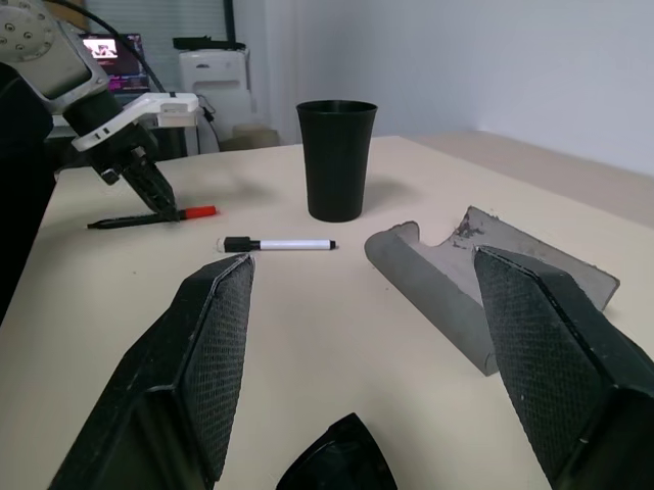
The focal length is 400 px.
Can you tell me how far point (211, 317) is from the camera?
71mm

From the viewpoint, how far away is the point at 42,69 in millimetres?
336

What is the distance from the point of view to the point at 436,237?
0.396 meters

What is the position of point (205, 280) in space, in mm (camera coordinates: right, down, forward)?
(-23, 7, 79)

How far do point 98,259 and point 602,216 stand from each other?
51.7cm

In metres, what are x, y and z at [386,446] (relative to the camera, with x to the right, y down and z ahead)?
(0.031, 0.098, 0.196)

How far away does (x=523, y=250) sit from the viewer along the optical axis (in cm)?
31.9

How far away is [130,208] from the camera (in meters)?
0.458

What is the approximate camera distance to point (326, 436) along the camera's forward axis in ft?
0.595

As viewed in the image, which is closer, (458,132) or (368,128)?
(368,128)

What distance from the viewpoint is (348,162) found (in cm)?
40.3

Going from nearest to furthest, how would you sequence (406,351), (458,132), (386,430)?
1. (386,430)
2. (406,351)
3. (458,132)

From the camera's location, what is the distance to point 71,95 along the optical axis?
1.146 ft

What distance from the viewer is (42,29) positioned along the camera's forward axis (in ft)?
1.051

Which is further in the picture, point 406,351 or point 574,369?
point 406,351

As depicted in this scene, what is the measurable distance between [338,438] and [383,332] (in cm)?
10.3

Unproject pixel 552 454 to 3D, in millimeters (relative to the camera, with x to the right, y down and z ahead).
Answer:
(39, 36, 68)

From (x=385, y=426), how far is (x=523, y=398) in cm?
14.3

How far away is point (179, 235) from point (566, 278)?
37.8cm

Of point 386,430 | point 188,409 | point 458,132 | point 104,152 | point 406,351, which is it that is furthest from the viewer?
point 458,132

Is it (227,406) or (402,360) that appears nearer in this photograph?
(227,406)

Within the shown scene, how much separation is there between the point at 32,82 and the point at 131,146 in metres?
0.089

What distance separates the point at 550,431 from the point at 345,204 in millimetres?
363
